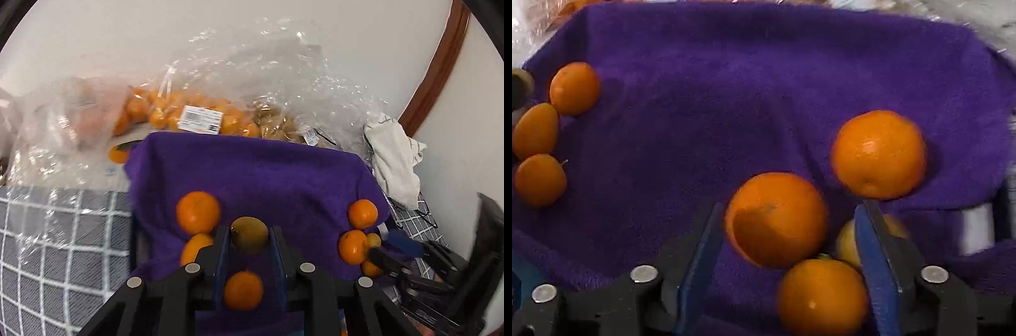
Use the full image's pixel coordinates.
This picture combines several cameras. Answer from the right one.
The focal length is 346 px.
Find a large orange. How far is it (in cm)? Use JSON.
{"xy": [776, 218], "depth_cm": 13.0}
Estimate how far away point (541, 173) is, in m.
0.153
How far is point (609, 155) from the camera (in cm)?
18.9
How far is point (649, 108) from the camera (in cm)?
21.5
